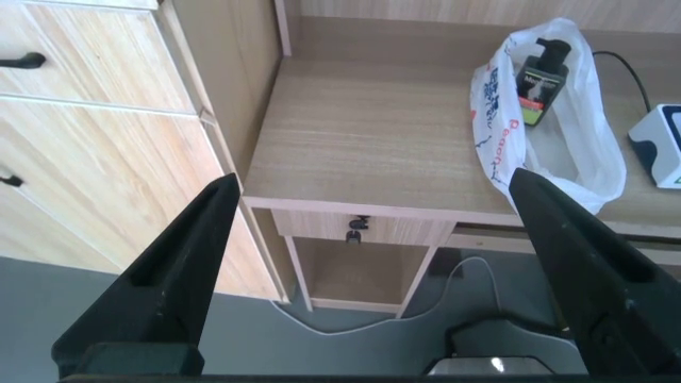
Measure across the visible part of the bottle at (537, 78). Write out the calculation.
Physical size ~ 6.3 cm
Edge pixels: (521, 69), (559, 91)
Size in the image = sqrt((559 - 521)**2 + (91 - 69)**2) = 44 px
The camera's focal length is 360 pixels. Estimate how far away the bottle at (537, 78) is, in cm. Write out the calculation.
Distance = focal length * physical size / size in the image = 360 * 6.3 / 44 = 51.5 cm
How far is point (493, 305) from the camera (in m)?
1.123
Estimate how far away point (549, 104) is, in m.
0.532
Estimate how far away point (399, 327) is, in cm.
108.8
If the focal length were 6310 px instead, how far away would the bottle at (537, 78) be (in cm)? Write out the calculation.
Distance = focal length * physical size / size in the image = 6310 * 6.3 / 44 = 903.5 cm
